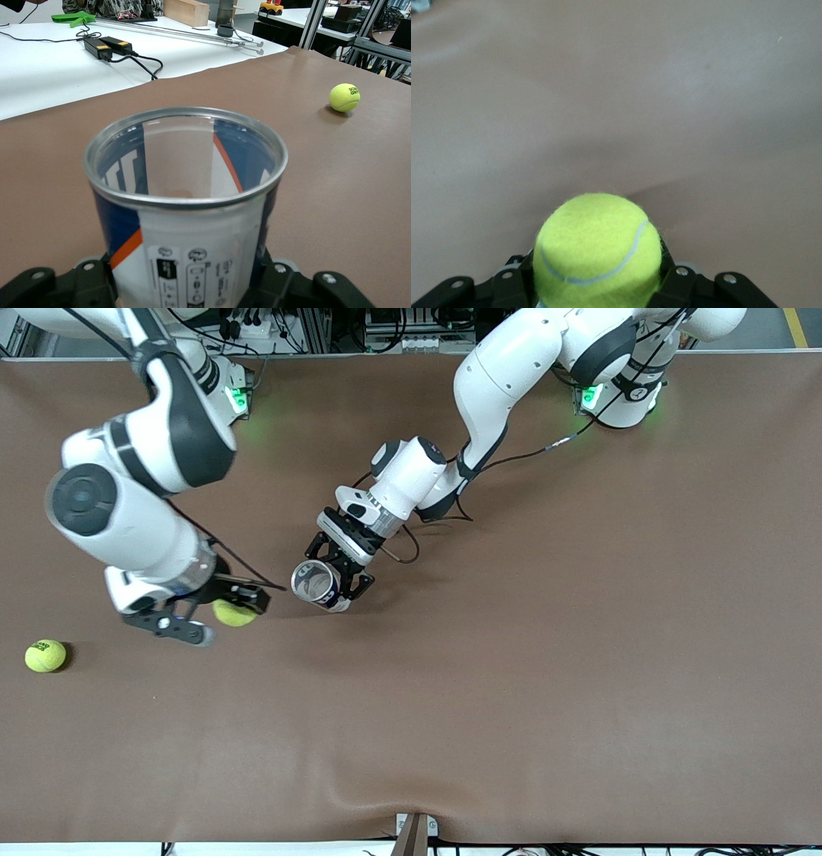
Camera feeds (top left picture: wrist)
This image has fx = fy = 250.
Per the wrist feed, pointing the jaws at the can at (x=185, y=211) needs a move up.
